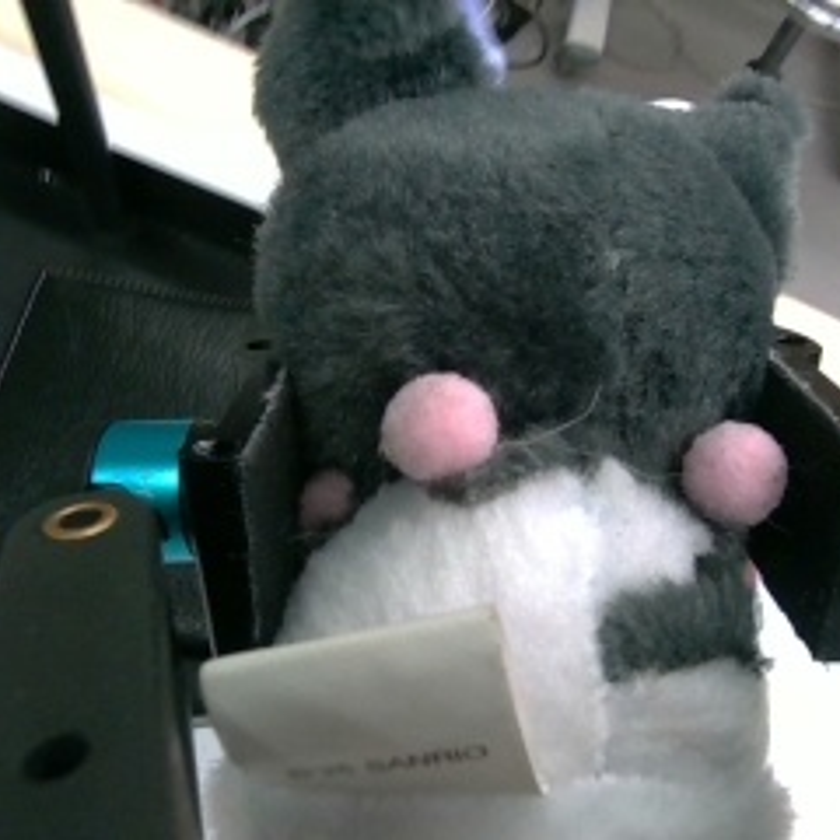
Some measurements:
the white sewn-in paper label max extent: 3 cm.
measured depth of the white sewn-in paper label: 7 cm.
